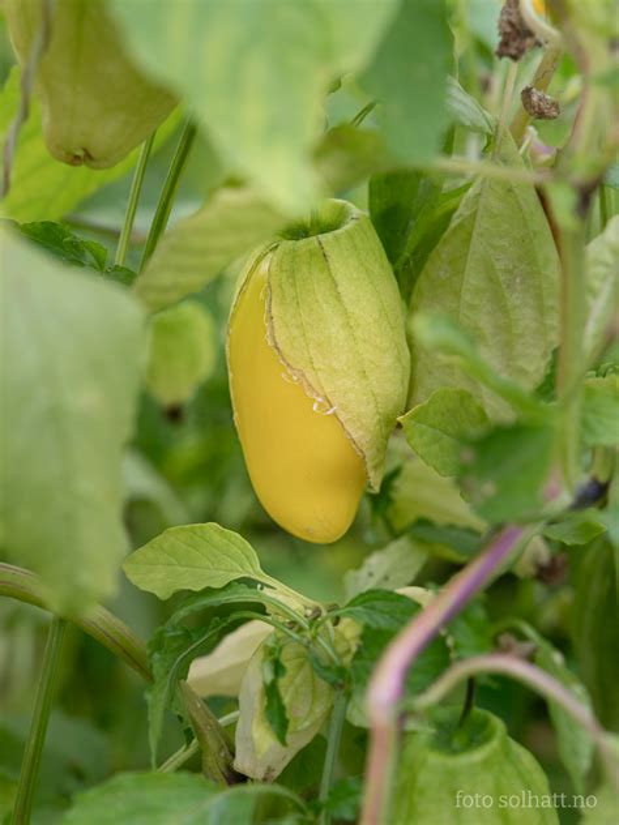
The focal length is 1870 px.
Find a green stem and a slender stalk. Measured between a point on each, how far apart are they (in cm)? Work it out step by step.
Green stem: at (572, 345), depth ~ 37.4 cm
Slender stalk: at (410, 650), depth ~ 34.1 cm
Difference across the image ~ 6.6 cm
Depth difference = 37.4 - 34.1 = 3.3 cm
Straight-line distance = sqrt(difference across the image**2 + depth difference**2) = sqrt(6.6**2 + 3.3**2) = 7.4 cm
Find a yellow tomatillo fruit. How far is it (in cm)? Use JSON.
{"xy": [316, 371], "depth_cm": 43.0}
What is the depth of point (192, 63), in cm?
32.8
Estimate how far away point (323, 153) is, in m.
0.373
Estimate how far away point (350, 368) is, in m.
0.433
